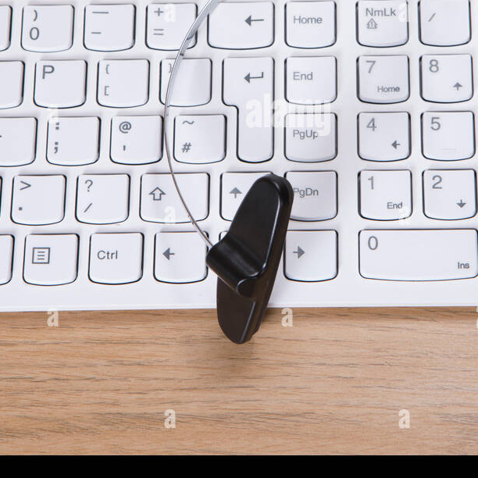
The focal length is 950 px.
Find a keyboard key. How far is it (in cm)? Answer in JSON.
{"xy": [419, 255], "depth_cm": 27.8}
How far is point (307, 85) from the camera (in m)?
0.291
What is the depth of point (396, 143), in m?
0.285
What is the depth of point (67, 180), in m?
0.284
